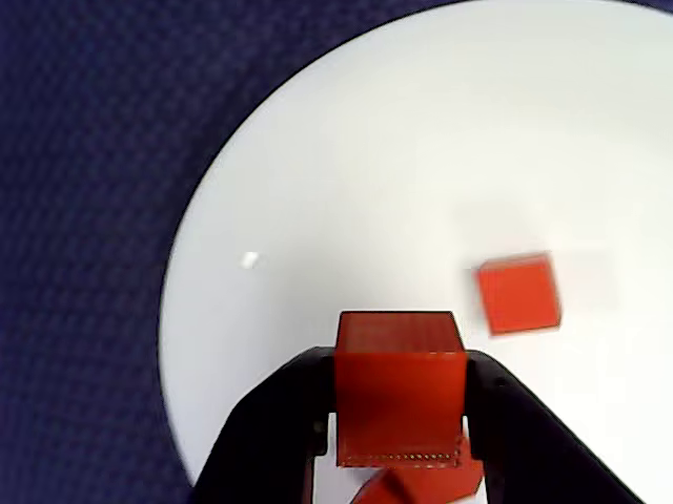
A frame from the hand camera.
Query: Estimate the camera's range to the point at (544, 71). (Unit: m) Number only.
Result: 0.171
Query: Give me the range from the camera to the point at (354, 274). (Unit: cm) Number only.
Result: 19.9
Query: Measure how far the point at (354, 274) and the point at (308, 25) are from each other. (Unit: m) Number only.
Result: 0.090
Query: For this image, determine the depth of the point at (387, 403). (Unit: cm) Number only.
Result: 10.3
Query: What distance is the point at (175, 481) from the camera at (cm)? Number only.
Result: 21.0
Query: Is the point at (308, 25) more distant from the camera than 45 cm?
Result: No
